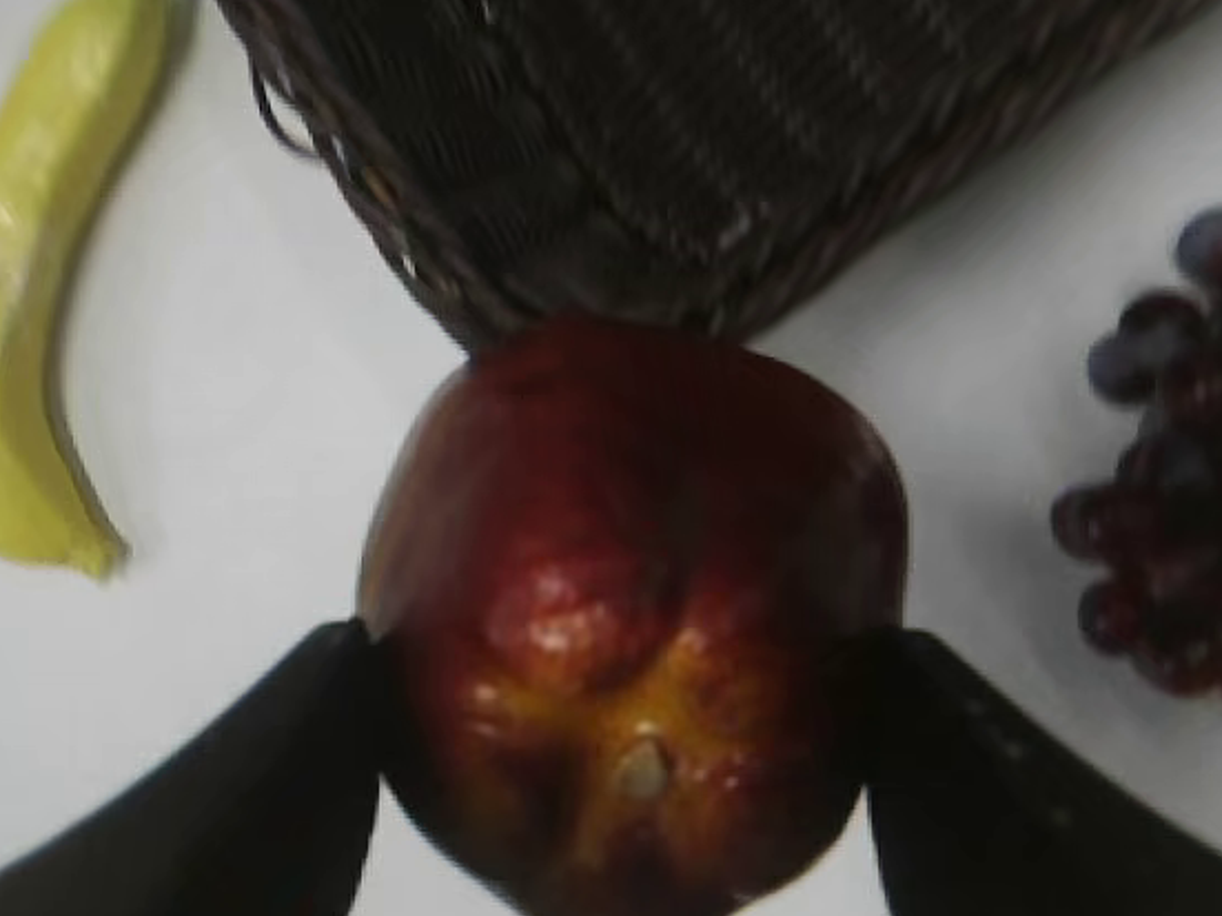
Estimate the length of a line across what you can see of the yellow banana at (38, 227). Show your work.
Actual size: about 16.9 cm
Edges: (10, 559), (57, 7)
Size in pixels = sqrt((57 - 10)^2 + (559 - 7)^2) = 554 px
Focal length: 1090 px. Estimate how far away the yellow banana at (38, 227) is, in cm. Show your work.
Depth = focal length * actual size / size in pixels = 1090 * 16.9 / 554 = 33.3 cm
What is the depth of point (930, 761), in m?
0.099
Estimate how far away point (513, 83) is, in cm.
30.2
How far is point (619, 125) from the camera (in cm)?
30.5
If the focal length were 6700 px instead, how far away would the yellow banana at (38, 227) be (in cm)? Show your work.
Depth = focal length * actual size / size in pixels = 6700 * 16.9 / 554 = 204.4 cm
